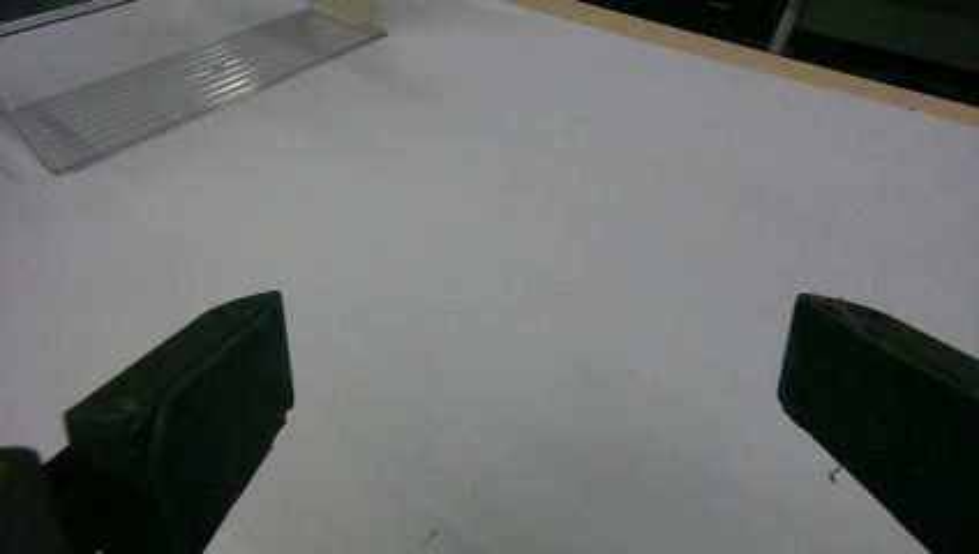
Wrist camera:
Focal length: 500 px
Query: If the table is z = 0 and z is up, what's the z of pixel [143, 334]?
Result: 0.000 m
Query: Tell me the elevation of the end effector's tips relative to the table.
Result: 0.080 m
